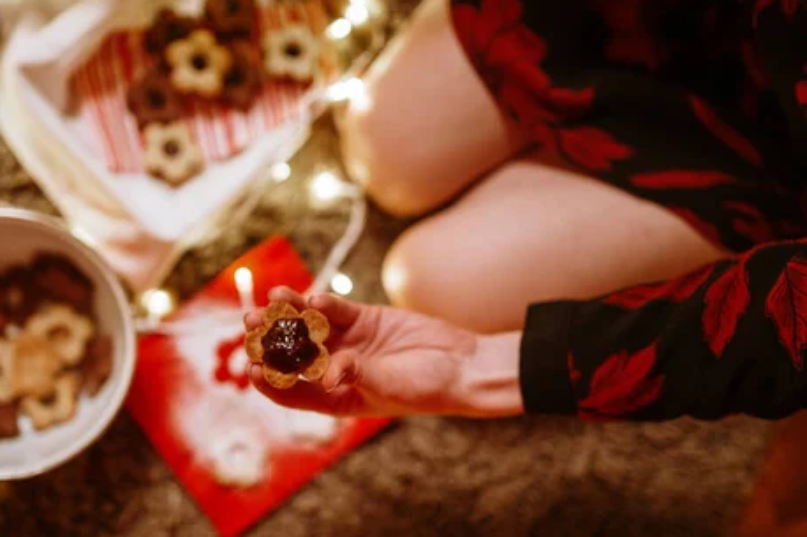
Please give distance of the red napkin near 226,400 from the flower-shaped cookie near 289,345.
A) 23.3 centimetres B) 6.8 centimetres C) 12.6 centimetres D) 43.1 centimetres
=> A
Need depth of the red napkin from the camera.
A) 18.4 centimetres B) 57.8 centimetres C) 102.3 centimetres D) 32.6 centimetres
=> C
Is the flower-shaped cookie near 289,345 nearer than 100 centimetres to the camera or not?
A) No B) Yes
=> B
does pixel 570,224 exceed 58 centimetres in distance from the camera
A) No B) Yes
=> B
